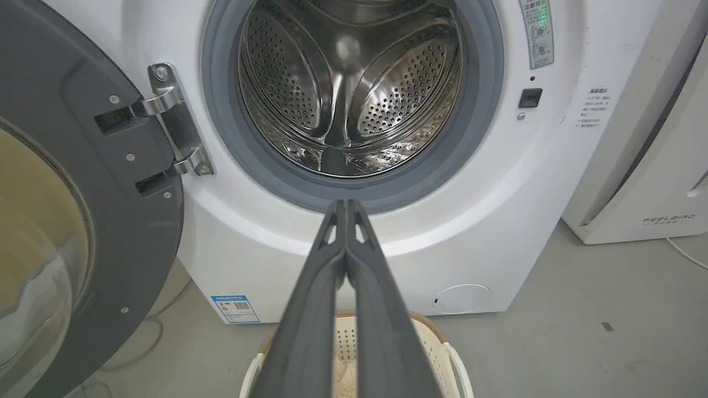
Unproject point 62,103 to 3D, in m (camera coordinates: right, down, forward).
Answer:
(-0.245, -0.078, 0.220)

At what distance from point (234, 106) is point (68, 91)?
148 millimetres

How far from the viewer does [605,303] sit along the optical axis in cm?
58.0

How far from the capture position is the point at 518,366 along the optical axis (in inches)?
19.82

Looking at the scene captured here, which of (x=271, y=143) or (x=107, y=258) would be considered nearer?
(x=107, y=258)

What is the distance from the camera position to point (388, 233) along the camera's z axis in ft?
1.445

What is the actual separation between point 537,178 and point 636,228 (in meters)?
0.581

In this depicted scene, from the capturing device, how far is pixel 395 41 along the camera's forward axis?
0.368 metres

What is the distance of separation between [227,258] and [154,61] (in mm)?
303

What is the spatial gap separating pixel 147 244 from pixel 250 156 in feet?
0.521

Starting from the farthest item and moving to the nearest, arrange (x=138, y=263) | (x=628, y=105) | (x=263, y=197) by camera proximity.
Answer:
1. (x=628, y=105)
2. (x=263, y=197)
3. (x=138, y=263)

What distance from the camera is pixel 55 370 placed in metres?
0.281

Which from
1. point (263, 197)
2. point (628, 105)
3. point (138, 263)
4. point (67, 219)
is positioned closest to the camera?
point (67, 219)

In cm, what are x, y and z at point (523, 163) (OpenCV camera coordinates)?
(23.5, -3.9, 35.6)

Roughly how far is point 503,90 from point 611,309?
61.6 cm

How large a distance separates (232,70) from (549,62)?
1.159 feet

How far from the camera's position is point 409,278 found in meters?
0.484

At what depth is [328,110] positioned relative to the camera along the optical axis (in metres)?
0.434

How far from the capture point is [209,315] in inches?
25.19

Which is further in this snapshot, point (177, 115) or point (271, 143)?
point (271, 143)

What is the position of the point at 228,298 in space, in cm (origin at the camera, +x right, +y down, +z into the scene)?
(-23.5, 20.7, 52.5)

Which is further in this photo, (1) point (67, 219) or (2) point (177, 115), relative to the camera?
(2) point (177, 115)

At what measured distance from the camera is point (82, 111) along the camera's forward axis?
9.13 inches
